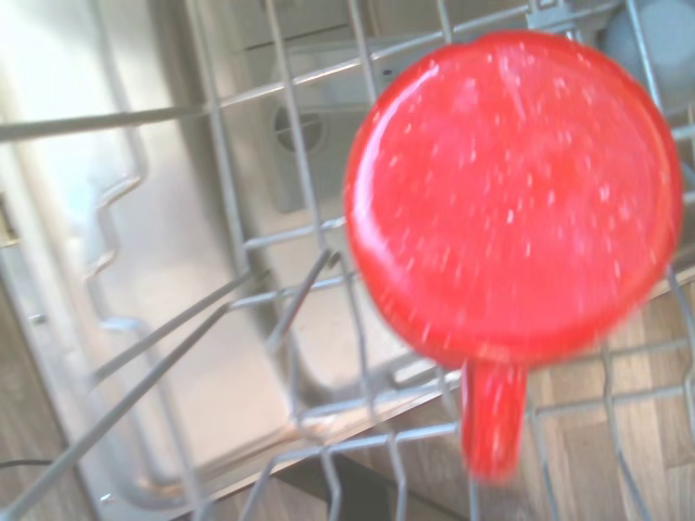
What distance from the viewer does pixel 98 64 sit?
0.384 m

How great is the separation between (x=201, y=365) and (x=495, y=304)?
0.302m

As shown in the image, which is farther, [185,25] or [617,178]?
[185,25]

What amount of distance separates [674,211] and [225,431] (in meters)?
0.342

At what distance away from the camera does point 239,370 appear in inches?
16.68

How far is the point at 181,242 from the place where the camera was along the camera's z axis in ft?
1.338

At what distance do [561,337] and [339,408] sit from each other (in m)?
0.310

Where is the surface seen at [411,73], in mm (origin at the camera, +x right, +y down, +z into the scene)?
(14, -50, 172)

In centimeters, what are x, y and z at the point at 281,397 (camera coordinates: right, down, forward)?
(-5.0, 8.9, 43.3)

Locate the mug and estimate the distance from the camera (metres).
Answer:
[516,197], 0.160 metres

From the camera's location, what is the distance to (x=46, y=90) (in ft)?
1.266

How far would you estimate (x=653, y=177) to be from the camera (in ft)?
0.504

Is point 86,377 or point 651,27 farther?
point 86,377

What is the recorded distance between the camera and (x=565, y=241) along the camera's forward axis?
156 millimetres

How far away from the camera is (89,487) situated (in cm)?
42.9

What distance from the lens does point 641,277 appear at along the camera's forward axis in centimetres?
15.2

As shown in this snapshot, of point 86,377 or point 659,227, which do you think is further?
point 86,377

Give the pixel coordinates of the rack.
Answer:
(301, 293)
